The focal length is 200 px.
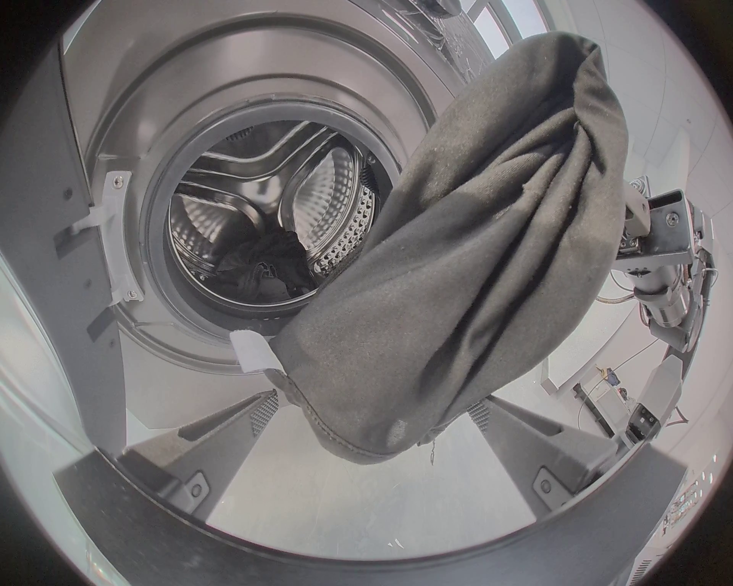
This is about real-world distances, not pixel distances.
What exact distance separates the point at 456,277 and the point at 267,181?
0.45 metres

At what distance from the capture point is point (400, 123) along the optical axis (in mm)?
171

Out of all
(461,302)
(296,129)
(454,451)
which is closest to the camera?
(461,302)

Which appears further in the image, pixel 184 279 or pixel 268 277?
pixel 268 277

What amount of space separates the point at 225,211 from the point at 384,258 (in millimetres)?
456

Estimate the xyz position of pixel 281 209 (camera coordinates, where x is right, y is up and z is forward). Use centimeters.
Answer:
(-19.8, 19.1, 41.5)

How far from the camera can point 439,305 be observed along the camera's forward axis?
0.212 ft

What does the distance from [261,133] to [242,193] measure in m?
0.13

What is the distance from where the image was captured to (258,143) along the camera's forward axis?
30.9cm

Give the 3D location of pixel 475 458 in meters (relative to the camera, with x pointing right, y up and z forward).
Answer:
(0.410, -0.630, 0.553)

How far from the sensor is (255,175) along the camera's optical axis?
13.35 inches

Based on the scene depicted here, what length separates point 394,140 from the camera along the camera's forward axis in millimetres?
183

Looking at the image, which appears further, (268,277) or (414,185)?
(268,277)

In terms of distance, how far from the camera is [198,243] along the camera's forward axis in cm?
36.1

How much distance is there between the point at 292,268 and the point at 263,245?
9.1 centimetres

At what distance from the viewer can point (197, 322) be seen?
194mm

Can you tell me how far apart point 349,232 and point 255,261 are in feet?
0.85

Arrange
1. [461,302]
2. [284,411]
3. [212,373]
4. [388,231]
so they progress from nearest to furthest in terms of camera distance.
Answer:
[461,302]
[388,231]
[212,373]
[284,411]

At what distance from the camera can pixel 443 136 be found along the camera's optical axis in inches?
2.43

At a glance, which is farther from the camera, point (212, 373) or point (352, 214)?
point (352, 214)

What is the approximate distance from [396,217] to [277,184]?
41.2cm

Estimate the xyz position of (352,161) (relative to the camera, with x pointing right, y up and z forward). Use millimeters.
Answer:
(-38, 331, 444)

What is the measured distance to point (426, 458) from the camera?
1.654 feet
